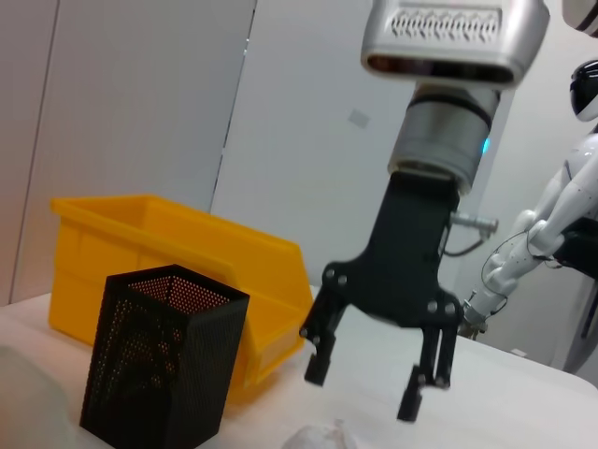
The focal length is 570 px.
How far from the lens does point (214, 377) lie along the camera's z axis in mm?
392

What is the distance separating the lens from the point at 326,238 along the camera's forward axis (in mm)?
870

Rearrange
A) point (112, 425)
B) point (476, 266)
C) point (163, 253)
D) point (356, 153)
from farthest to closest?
1. point (476, 266)
2. point (356, 153)
3. point (163, 253)
4. point (112, 425)

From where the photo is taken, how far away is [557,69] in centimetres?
216.8

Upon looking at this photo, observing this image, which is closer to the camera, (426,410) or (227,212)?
(426,410)

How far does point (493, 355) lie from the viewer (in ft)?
2.468

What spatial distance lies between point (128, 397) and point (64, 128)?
0.292 m

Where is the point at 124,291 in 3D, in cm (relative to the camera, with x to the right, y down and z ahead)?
(-10.7, 4.1, 36.4)

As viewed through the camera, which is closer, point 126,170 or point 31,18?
point 31,18

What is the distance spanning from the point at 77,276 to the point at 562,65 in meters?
2.156

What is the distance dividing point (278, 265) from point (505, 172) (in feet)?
6.245

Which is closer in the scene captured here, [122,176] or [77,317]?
[77,317]

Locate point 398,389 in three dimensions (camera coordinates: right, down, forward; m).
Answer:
(0.107, 0.164, 0.576)

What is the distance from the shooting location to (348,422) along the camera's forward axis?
489 millimetres

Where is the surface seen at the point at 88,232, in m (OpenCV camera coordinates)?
(-0.171, 0.005, 0.481)

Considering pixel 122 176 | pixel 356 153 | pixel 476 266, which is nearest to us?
pixel 122 176

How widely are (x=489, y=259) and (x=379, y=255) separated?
1586mm

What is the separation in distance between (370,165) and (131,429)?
0.564m

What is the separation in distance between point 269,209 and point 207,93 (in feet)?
0.661

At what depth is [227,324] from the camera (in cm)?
38.4

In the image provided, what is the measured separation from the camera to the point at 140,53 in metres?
0.624

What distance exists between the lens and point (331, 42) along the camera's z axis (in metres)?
0.833

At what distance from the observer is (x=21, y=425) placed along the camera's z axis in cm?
31.9
